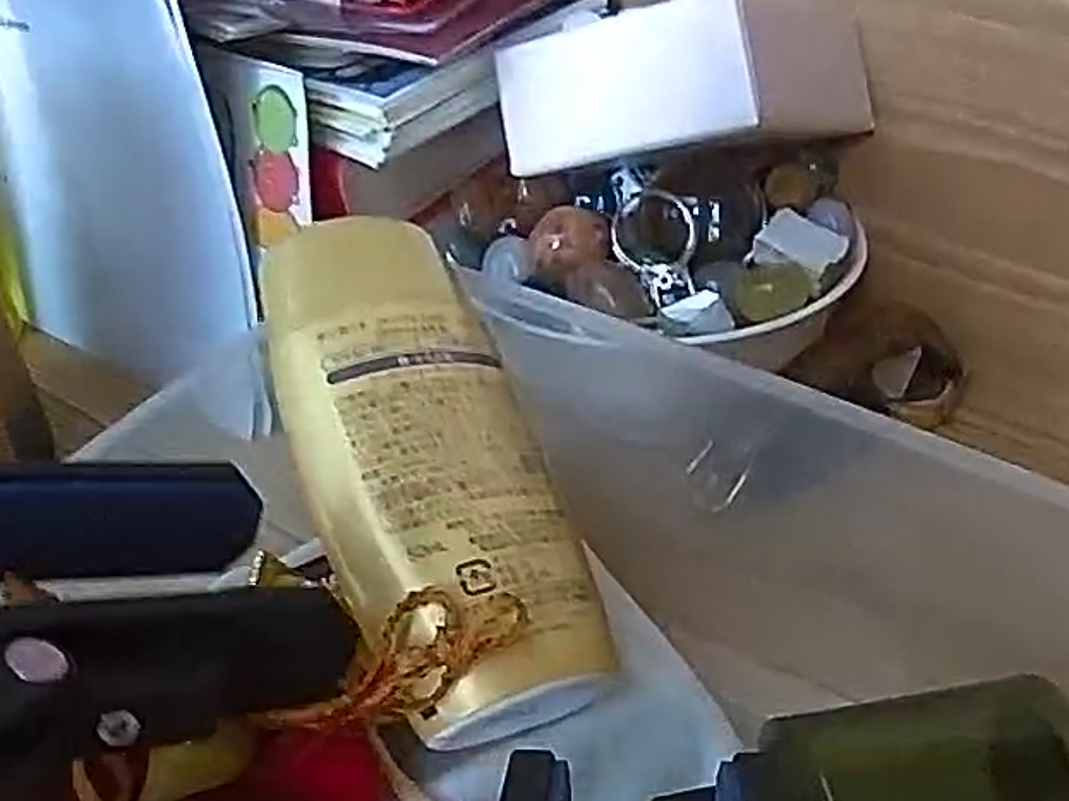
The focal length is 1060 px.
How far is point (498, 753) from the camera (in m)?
0.172
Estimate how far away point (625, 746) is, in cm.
18.7
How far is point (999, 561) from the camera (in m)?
0.179
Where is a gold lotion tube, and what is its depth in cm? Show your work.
Location: (422, 469)
Edges: (318, 523), (527, 430)
Size in the image = √((527 - 318)² + (523 - 430)²) = 229 px
Real size ≈ 4.1 cm
Distance = focal length · real size / size in the image = 1060 · 4.1 / 229 = 19.0 cm
